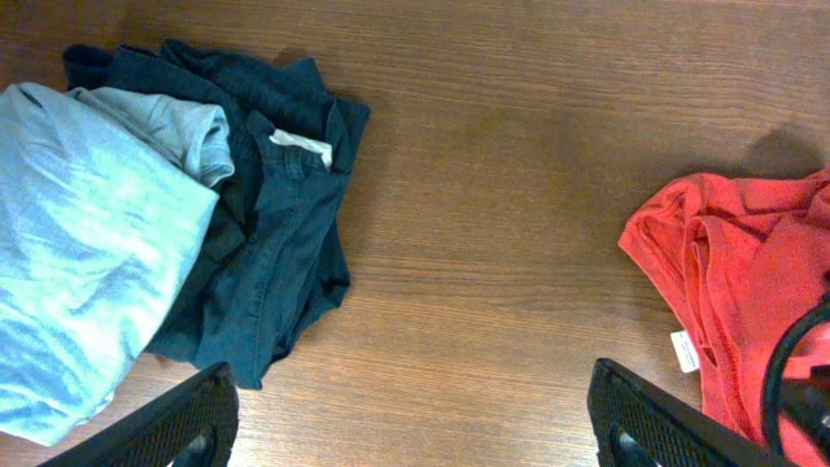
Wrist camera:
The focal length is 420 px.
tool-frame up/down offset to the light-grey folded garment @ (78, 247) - down: 5.7 cm
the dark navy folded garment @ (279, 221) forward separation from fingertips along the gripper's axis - 20.6 cm
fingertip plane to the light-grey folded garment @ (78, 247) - 17.3 cm
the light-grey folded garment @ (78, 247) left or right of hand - left
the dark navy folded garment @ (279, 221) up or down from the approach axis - down
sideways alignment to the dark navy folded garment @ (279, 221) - left: 9.9 cm
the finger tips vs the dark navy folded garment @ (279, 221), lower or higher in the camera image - lower
